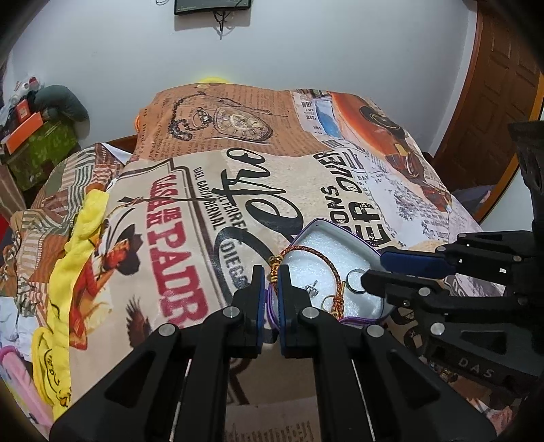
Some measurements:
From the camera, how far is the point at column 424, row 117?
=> About 1372 millimeters from the camera.
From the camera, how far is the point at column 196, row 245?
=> About 179 millimeters from the camera.
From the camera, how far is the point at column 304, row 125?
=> About 508 millimeters from the camera.
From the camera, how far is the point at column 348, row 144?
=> About 370 millimeters from the camera.
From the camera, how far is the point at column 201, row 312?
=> About 146 millimeters from the camera.
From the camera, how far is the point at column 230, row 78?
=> About 1001 millimeters from the camera.
